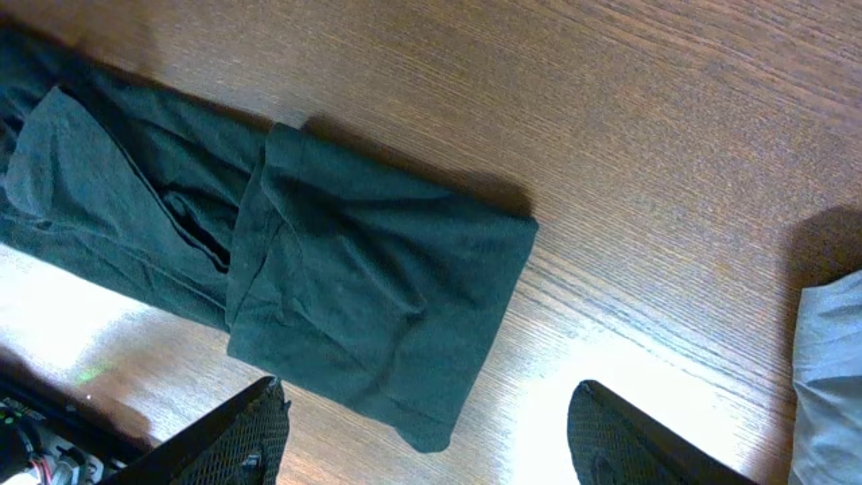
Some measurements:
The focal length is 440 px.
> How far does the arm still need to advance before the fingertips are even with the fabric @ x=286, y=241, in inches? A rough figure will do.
Approximately 8in.
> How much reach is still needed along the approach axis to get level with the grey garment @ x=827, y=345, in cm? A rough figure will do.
About 13cm along the axis.
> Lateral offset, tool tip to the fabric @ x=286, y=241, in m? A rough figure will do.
Maybe 0.10m left.
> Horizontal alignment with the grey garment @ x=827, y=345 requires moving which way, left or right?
The answer is right.
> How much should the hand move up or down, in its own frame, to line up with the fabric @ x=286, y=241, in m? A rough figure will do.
It's 0.06m down.
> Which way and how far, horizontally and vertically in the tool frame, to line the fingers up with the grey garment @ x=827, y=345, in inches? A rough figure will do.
Go 9in right and 3in down.
